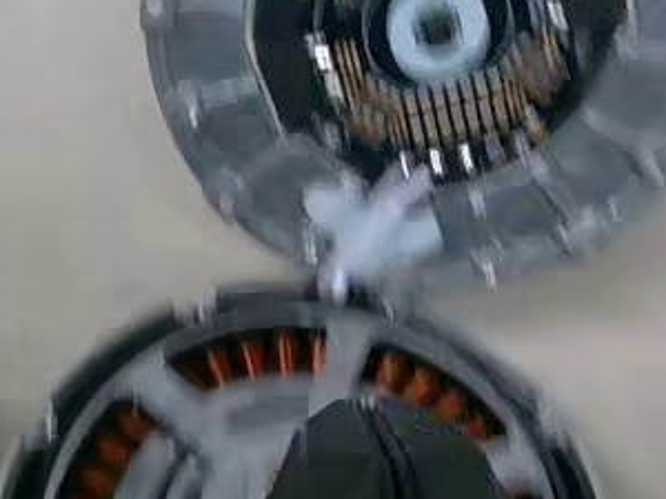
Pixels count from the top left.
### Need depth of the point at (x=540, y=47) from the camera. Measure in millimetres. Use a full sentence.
From where the picture was taken, the point at (x=540, y=47) is about 149 mm away.

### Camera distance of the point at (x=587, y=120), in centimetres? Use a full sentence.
From the lens, the point at (x=587, y=120) is about 15.1 cm away.

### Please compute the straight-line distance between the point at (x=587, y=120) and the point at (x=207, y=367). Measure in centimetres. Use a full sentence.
A straight line from the point at (x=587, y=120) to the point at (x=207, y=367) would be 7.6 cm long.

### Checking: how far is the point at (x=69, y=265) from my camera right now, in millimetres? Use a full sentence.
Seen from the camera, the point at (x=69, y=265) lies at a depth of 194 mm.

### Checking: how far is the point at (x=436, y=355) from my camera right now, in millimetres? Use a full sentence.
From the viewpoint of this photo, the point at (x=436, y=355) is 153 mm away.

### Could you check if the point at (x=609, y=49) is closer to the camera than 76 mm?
no

